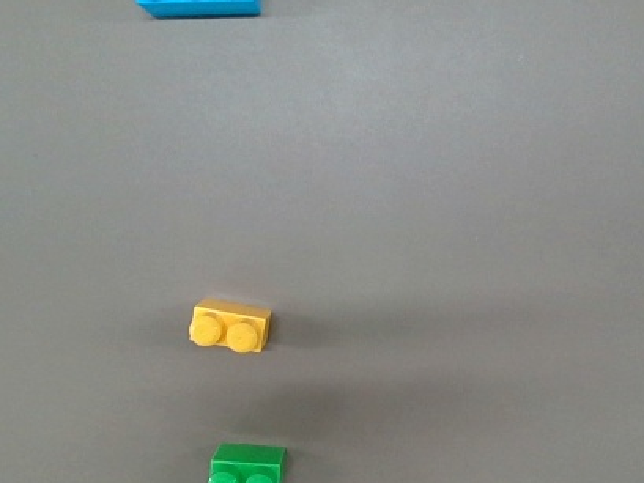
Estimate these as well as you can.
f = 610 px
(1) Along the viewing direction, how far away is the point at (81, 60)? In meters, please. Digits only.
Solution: 0.551
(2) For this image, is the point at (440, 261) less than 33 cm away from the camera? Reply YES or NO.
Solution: NO
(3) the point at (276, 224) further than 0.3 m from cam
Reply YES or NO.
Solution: YES
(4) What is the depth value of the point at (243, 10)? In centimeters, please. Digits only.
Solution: 52.9
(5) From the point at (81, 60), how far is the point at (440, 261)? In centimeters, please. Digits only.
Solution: 36.2
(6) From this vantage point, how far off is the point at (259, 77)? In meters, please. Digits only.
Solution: 0.544
